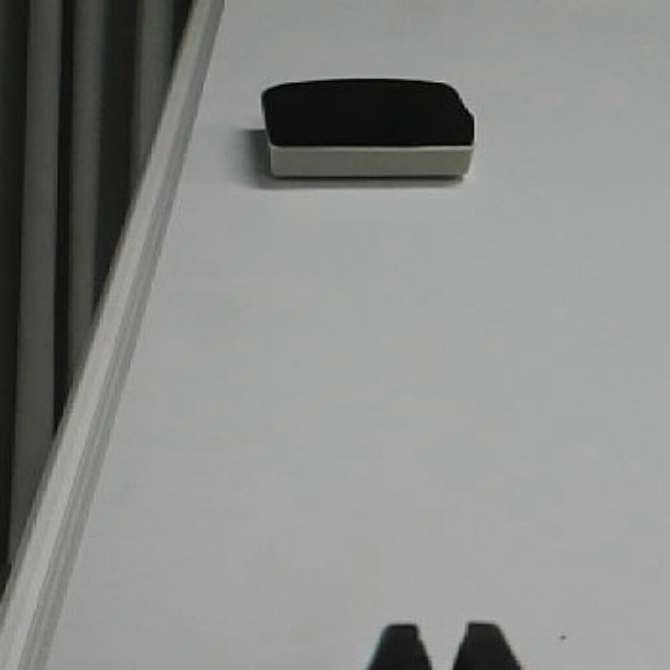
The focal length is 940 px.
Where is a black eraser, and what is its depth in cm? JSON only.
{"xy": [367, 129], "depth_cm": 48.1}
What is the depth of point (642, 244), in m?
0.486
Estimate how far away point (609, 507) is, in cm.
38.6
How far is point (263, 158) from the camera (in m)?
0.498
